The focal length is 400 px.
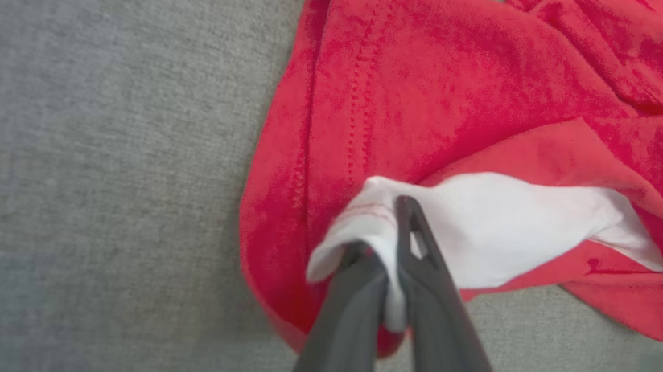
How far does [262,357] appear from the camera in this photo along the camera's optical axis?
0.119 m

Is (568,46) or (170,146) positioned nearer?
(170,146)

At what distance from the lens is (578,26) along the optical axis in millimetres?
155

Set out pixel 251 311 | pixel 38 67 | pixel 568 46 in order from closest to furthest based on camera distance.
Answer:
pixel 38 67, pixel 251 311, pixel 568 46

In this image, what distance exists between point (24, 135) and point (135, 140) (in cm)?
2.2

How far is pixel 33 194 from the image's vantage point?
94 mm

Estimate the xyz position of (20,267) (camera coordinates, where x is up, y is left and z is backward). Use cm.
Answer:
(-1.8, 6.9, -9.4)

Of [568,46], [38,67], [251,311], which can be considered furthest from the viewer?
[568,46]

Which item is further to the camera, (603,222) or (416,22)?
(603,222)

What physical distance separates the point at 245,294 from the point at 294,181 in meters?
0.036

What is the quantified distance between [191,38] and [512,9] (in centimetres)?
11.2

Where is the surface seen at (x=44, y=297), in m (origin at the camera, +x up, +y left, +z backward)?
(-0.026, 0.065, -0.096)

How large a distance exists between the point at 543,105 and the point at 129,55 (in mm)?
148

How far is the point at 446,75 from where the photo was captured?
13.8 centimetres

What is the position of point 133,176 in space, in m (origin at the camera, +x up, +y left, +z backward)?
(0.002, 0.048, -0.101)

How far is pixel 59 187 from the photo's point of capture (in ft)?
0.314

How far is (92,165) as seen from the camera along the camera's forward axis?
0.098 metres

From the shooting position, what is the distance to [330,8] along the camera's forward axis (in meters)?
0.117

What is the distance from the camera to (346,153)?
4.96 inches

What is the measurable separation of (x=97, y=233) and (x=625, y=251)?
0.224 m

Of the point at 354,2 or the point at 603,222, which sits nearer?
the point at 354,2

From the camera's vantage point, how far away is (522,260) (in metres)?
0.136

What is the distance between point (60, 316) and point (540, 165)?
0.158 m
